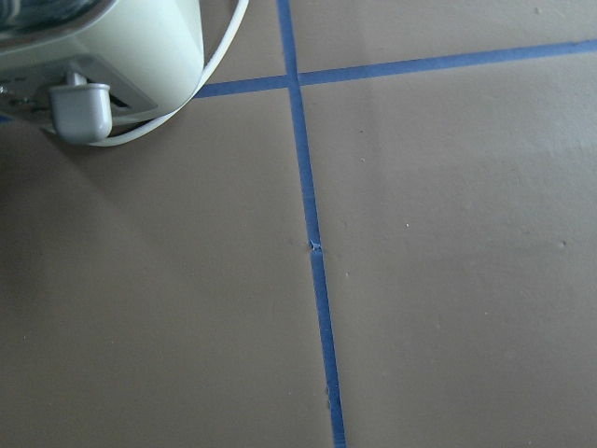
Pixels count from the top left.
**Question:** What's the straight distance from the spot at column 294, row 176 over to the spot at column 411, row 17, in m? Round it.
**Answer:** 0.16

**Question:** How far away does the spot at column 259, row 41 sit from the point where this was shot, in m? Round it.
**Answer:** 0.34

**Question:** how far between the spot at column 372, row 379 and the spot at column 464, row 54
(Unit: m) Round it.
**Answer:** 0.27

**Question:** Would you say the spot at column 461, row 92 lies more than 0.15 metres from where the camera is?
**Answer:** yes

